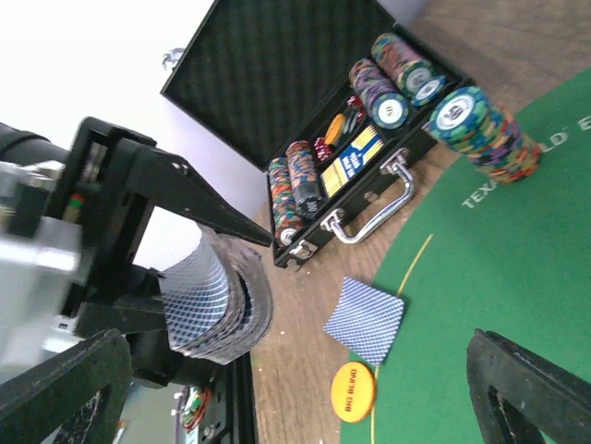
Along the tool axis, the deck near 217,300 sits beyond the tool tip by 5.6 centimeters.
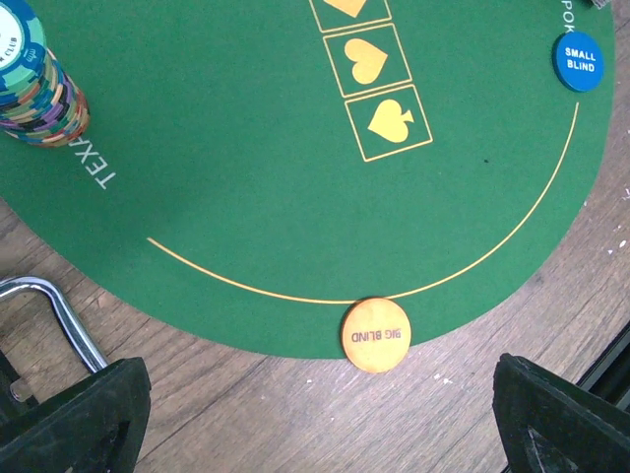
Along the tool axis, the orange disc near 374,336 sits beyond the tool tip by 13.1 centimeters.
